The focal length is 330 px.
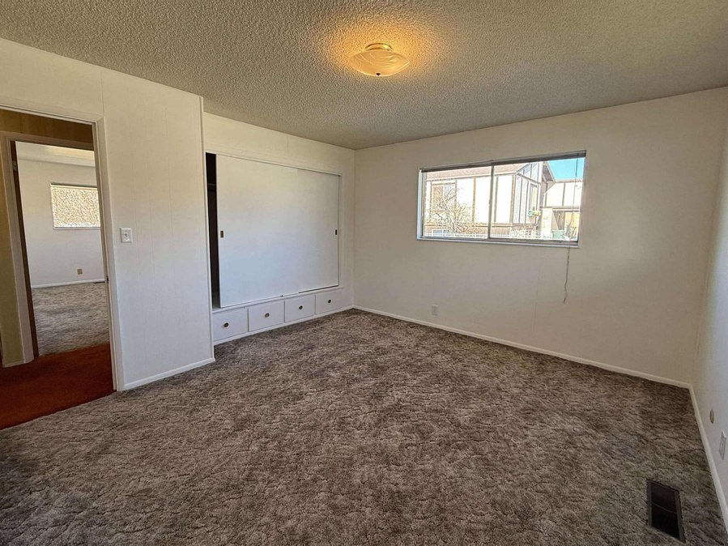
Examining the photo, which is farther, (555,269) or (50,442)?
(555,269)

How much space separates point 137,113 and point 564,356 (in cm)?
449

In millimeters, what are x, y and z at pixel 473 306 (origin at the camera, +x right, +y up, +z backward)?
(1331, -400, -4109)

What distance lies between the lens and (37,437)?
2148 mm

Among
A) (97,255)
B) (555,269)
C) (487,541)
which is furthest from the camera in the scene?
(97,255)

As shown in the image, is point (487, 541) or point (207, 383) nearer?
point (487, 541)

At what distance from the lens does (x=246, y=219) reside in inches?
153

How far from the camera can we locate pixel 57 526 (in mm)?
1546

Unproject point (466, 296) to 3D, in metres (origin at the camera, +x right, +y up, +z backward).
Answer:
(1.26, -0.28, -4.15)

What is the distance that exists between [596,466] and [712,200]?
7.67 feet

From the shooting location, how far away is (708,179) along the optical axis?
2660mm

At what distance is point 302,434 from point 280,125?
3.20 meters

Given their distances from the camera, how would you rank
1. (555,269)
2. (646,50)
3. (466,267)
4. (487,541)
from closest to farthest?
(487,541)
(646,50)
(555,269)
(466,267)

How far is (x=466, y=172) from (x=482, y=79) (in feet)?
5.47

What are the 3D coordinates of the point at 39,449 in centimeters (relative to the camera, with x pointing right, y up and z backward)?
(-196, -105, -205)

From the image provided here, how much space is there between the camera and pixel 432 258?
441 centimetres

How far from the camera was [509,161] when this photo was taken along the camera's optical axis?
371cm

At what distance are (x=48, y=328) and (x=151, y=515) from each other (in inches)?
159

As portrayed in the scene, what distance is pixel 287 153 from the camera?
4174 mm

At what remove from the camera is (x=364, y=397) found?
8.87ft

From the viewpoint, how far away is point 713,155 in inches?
103

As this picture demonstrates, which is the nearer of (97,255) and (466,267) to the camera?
(466,267)

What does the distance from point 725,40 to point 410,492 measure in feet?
10.1
